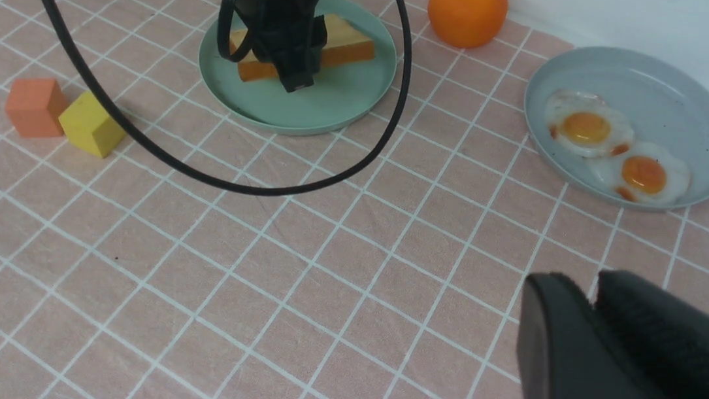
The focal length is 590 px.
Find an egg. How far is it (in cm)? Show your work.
Position in the image: (589, 128)
Edge pixels: (549, 98), (622, 152)
Size in pixels = sqrt((622 - 549)**2 + (152 - 98)**2) = 91 px
True size ~ 8.4 cm
Distance = focal length * true size / size in pixels = 590 * 8.4 / 91 = 54.5 cm
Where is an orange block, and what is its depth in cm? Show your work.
Position in the image: (37, 102)
Edge pixels: (36, 78), (36, 137)
Size in pixels = 137 - 78 = 59 px
True size ~ 5.0 cm
Distance = focal length * true size / size in pixels = 590 * 5.0 / 59 = 50.0 cm
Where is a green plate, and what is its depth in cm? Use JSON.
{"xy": [308, 112], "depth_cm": 54.8}
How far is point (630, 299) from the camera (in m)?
0.10
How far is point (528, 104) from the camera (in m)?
0.56
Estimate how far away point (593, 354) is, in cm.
8.8
